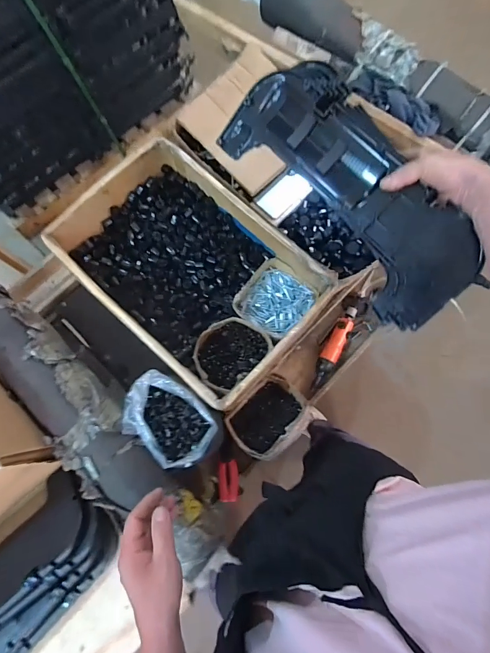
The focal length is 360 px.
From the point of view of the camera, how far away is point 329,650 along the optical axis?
0.286m

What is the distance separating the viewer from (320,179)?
0.624m

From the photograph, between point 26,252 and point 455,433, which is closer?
point 455,433

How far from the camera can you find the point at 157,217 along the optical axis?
86.1cm

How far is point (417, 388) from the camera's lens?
1.417 m

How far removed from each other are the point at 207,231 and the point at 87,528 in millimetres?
652

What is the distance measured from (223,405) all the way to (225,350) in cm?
18.5

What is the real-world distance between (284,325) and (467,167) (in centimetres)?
43.4

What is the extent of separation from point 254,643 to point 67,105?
1699 millimetres

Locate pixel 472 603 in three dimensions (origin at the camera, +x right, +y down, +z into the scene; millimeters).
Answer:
(143, 174, 230)

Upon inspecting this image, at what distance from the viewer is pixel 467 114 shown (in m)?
0.811

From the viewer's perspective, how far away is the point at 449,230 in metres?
0.548

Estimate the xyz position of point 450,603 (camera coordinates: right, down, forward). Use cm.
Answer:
(13.6, 18.3, 24.1)

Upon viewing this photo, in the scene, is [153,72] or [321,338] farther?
[153,72]

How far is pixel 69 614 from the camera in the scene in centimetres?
73.0

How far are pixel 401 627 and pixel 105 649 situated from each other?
2.514 feet

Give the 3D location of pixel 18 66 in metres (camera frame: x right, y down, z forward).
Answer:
(-0.712, -0.815, 1.144)

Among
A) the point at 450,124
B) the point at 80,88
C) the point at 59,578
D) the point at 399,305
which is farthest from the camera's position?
the point at 80,88

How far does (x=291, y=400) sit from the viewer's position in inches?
32.38

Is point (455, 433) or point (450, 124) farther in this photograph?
point (455, 433)

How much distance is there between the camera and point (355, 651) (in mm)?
267

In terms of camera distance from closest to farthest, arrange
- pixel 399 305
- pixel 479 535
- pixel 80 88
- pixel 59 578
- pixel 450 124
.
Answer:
1. pixel 479 535
2. pixel 399 305
3. pixel 59 578
4. pixel 450 124
5. pixel 80 88

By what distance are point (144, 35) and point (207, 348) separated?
1.405 meters
